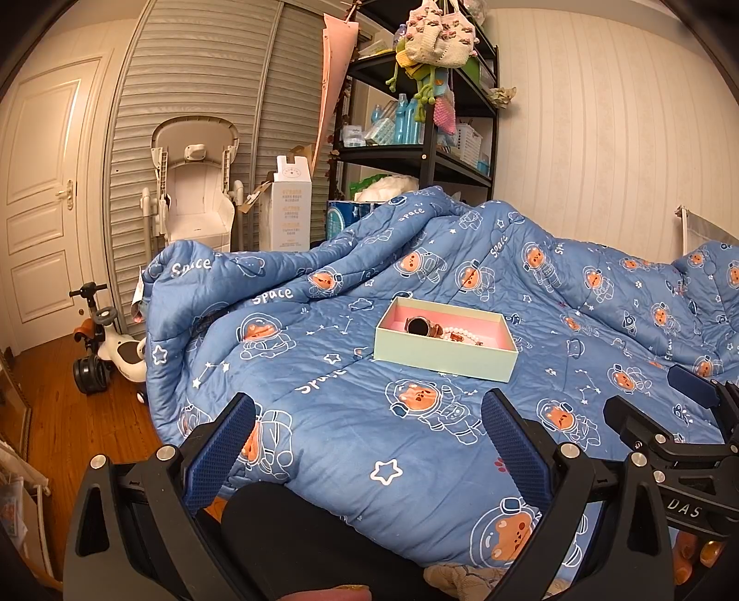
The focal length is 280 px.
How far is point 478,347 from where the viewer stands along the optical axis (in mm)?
349

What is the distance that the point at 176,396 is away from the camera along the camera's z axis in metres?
0.330

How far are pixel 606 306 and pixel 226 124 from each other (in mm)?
1742

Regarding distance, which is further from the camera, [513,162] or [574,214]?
[513,162]

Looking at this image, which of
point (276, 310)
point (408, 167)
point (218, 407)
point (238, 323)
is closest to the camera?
point (218, 407)

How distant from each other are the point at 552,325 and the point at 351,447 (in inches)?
21.47

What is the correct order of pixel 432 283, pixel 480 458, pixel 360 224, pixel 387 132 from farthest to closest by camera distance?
pixel 387 132
pixel 360 224
pixel 432 283
pixel 480 458

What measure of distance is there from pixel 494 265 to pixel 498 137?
3.963 feet

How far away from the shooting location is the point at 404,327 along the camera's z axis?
19.77 inches

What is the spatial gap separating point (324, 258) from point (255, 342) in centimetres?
28.5

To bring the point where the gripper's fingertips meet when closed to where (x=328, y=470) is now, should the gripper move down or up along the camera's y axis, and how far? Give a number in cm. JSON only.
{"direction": "down", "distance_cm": 10.5}

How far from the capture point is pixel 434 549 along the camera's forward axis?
0.518ft

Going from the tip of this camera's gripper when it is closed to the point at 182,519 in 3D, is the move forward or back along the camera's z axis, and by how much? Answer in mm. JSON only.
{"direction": "back", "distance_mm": 89}

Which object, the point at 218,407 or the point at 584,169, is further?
the point at 584,169

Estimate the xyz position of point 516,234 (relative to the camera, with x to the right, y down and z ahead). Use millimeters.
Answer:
(369, -194, 625)

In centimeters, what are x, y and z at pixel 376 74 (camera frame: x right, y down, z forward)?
(3.5, -109.9, 97.4)

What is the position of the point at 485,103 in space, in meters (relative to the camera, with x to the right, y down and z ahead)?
(0.602, -1.073, 1.080)

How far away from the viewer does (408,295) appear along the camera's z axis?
62.0 cm

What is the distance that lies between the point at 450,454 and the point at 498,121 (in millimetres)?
1735

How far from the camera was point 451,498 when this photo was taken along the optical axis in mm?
188

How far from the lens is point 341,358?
0.377 meters

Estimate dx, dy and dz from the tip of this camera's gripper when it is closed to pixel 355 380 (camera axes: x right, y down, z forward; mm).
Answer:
(-16, 49, 206)

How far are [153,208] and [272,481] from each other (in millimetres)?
1325

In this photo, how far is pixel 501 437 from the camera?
9.0 cm

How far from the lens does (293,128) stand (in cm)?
150.8

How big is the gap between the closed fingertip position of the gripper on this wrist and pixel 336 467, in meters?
0.138

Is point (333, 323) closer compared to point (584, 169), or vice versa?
point (333, 323)
